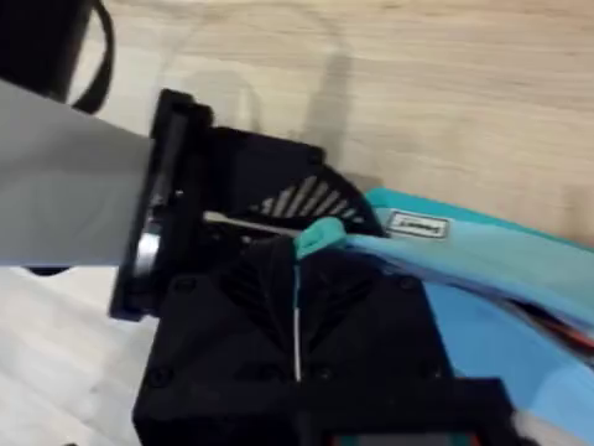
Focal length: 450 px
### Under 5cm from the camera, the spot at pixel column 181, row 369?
no

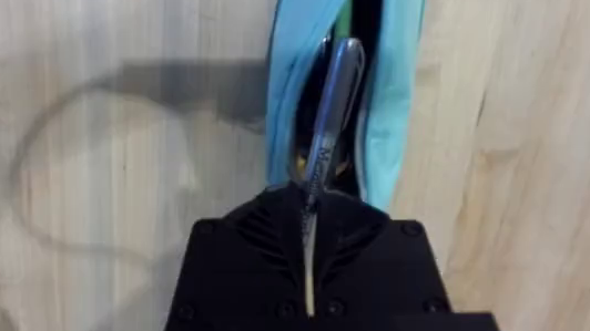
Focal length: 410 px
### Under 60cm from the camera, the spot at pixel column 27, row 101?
yes

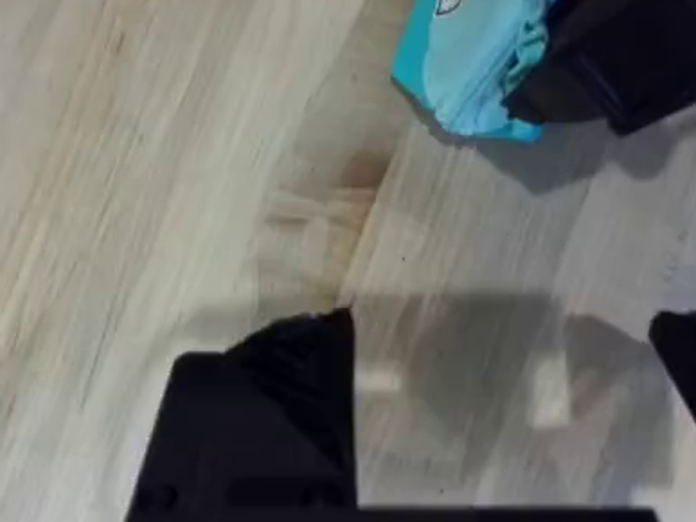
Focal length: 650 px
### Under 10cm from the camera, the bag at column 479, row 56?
no

